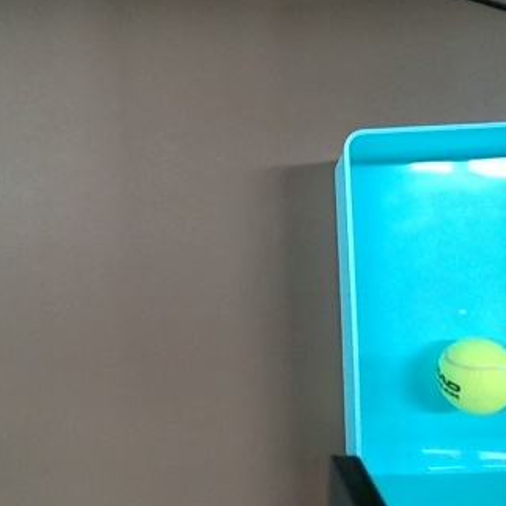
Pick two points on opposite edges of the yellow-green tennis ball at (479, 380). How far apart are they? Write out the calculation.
Physical size ≈ 6.3 cm
Edges: (479, 338), (479, 414)
Size in pixels = 414 − 338 = 76 px
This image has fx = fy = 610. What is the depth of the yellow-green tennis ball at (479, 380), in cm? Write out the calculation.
Distance = focal length × physical size / size in pixels = 610 × 6.3 / 76 = 50.6 cm
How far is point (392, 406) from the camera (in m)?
0.568
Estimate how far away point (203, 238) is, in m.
0.578
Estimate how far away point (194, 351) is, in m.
0.578
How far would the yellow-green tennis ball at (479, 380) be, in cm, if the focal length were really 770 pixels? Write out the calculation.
Distance = focal length × physical size / size in pixels = 770 × 6.3 / 76 = 63.8 cm
